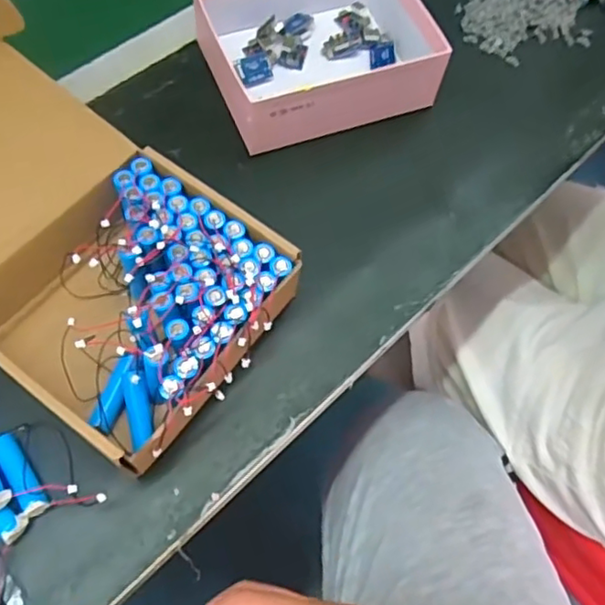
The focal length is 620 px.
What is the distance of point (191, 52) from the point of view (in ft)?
1.727

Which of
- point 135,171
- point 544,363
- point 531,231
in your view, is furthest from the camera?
point 531,231

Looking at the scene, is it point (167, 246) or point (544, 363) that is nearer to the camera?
point (167, 246)

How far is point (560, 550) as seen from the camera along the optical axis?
70.0 cm

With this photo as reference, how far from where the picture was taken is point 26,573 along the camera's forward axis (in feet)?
1.136

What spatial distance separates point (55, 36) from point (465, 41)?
43.0 cm

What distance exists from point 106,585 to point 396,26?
48.6cm

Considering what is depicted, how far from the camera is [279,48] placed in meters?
0.521

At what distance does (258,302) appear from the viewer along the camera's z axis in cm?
37.1

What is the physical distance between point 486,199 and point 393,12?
0.624ft

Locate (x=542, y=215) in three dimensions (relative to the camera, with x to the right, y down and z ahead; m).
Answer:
(0.284, -0.103, 0.740)

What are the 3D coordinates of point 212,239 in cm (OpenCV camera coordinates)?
(-5.7, -3.9, 38.8)

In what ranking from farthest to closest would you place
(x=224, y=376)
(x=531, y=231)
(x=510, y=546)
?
(x=531, y=231) > (x=510, y=546) > (x=224, y=376)

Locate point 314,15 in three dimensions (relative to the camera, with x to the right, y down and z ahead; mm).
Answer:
(11, -252, 543)

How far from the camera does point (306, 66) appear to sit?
526mm

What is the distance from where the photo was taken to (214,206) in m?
0.401

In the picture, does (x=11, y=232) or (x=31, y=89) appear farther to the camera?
(x=31, y=89)

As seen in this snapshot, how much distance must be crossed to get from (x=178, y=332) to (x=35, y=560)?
0.152 m

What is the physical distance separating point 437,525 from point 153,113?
398 mm

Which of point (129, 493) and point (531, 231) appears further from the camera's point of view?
point (531, 231)

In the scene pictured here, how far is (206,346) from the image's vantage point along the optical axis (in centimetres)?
35.8

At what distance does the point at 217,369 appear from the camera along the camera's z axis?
353mm

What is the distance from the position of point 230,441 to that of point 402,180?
272mm
